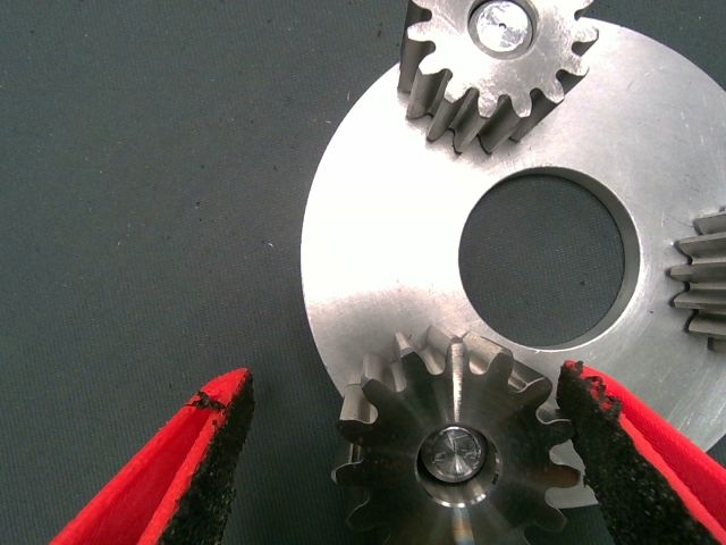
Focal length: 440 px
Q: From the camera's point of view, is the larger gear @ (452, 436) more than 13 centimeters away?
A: no
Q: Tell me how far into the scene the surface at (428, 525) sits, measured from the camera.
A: 8.8 centimeters
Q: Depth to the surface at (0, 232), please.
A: 13.0 centimeters
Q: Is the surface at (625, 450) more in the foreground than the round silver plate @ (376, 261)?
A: yes
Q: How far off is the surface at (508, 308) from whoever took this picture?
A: 12.9 centimeters
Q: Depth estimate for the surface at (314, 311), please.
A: 12.4 centimeters
